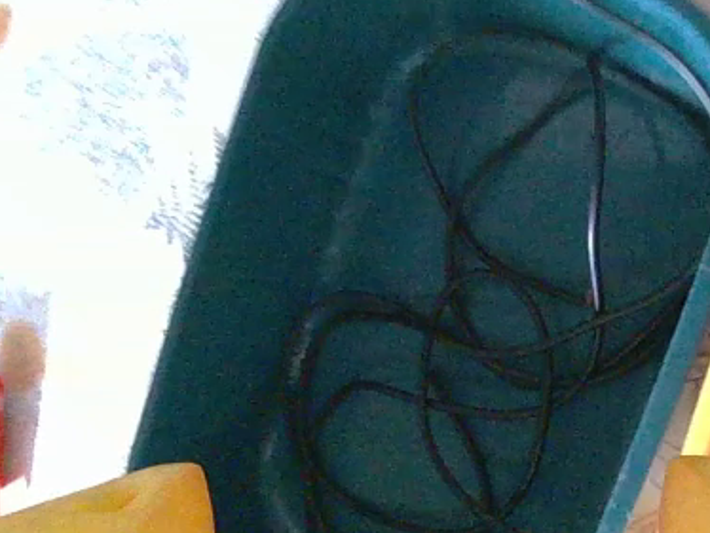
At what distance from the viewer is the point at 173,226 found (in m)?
0.368

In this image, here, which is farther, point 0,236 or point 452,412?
point 0,236

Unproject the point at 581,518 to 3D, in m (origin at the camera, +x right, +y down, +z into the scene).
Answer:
(0.074, 0.082, 0.241)

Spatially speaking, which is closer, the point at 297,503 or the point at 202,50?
the point at 297,503

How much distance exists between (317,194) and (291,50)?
0.197 feet

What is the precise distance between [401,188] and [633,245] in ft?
0.304

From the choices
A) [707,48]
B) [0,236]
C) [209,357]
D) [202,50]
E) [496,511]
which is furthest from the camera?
[0,236]

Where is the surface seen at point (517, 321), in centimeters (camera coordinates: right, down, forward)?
(5.7, 1.9, 25.8)

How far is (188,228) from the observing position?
36.1 centimetres

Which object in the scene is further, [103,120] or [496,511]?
[103,120]

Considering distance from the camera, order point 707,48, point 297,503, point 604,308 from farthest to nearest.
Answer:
point 297,503 → point 604,308 → point 707,48

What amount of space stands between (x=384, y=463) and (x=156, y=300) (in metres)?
0.149

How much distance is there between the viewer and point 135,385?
380 mm

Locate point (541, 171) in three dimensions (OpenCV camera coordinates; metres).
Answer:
(0.065, -0.033, 0.253)

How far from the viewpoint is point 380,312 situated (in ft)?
0.953

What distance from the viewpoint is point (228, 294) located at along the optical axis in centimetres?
27.7

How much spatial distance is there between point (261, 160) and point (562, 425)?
138 mm

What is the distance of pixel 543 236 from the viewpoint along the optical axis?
0.252 metres

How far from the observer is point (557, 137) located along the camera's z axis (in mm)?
250

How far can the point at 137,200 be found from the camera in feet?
1.261

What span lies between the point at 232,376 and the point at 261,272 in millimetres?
43

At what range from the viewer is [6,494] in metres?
0.437

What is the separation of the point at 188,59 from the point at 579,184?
0.696 ft
